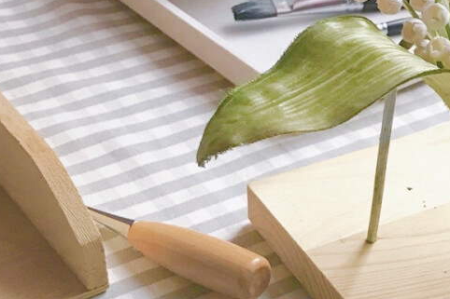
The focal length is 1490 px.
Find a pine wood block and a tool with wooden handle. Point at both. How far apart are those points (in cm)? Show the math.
Pine wood block: pixel (442, 230), depth ≈ 62.9 cm
Tool with wooden handle: pixel (194, 254), depth ≈ 61.7 cm
Offset across the image ≈ 10.4 cm
Depth offset = 62.9 − 61.7 = 1.2 cm
Distance = √(offset across the image² + depth offset²) = √(10.4² + 1.2²) = 10.5 cm
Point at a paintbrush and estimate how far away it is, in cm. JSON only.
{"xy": [335, 5], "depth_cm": 76.0}
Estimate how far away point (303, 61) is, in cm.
53.2
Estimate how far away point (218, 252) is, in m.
0.615
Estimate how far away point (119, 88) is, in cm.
72.7
